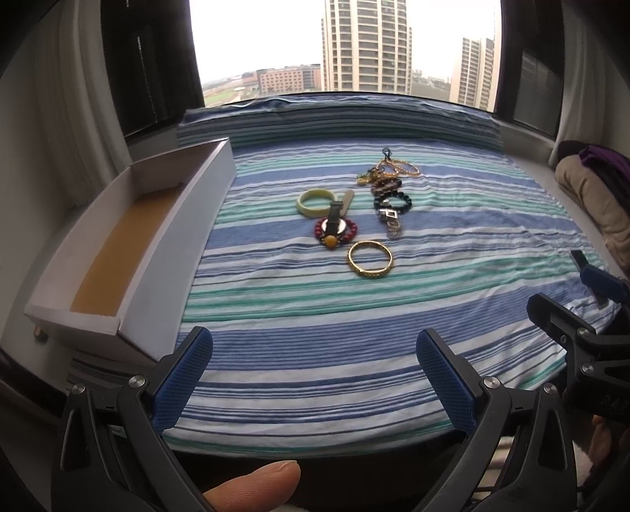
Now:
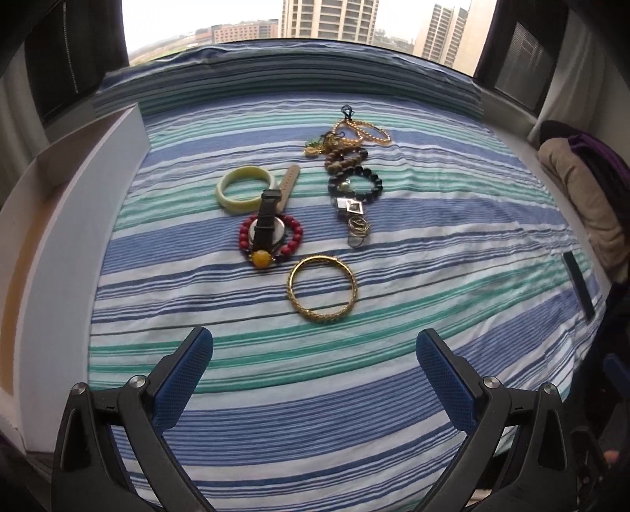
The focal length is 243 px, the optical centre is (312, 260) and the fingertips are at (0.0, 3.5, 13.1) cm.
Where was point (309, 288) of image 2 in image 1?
[361, 258]
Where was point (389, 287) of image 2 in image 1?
[415, 261]
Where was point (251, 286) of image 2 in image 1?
[323, 256]
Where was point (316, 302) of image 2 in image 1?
[366, 266]
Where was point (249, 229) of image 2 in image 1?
[322, 225]
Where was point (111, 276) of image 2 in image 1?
[215, 250]
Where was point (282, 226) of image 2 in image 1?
[343, 224]
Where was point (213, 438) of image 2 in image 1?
[287, 347]
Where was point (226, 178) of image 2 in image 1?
[303, 196]
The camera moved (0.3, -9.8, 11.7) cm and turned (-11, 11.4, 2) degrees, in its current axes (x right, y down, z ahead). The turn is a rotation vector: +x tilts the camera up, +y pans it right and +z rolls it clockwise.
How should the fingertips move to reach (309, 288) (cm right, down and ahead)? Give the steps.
Same point in image 1: (361, 258)
Lens distortion: small
With the camera's turn undone = (361, 258) rotated by (11, -11.4, -2) degrees = (311, 210)
Disparity in y = 210 - 288 = -78 px
Pixels from centre = 210 - 260 = -50 px
Depth = (focal length · move down - pixels from centre · move ahead) / disparity = (243 · (-9.8) - (-50) · 11.7) / (-78) = (-2381.4 - (-585)) / (-78) = -1796.4 / (-78) = 23.0 cm
Right of the camera = (x - centre x) · depth / focal length = (309 - 312) · 23.0 / 243 = -0.3 cm
Down from the camera = (y - centre y) · depth / focal length = (288 - 260) · 23.0 / 243 = 2.7 cm
Offset = (right, down, depth) - fingertips = (-0.3, 2.7, 23.0) - (0.0, 3.5, 13.1) = (-0.3, -0.8, 9.9) cm
Would the fingertips close on that exact spot? no
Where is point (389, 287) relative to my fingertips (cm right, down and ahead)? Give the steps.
Same point in image 1: (415, 261)
Lens distortion: small
With the camera's turn undone = (415, 261) rotated by (11, -11.4, -2) degrees = (362, 212)
Disparity in y = 212 - 287 = -75 px
Pixels from centre = 212 - 260 = -48 px
Depth = (focal length · move down - pixels from centre · move ahead) / disparity = (243 · (-9.8) - (-48) · 11.7) / (-75) = (-2381.4 - (-561.6)) / (-75) = -1819.8 / (-75) = 24.3 cm
Right of the camera ≈ 7.9 cm
Down from the camera ≈ 2.8 cm
Offset = (right, down, depth) - fingertips = (7.9, 2.8, 24.3) - (0.0, 3.5, 13.1) = (7.9, -0.7, 11.2) cm
Would the fingertips close on that exact spot? no
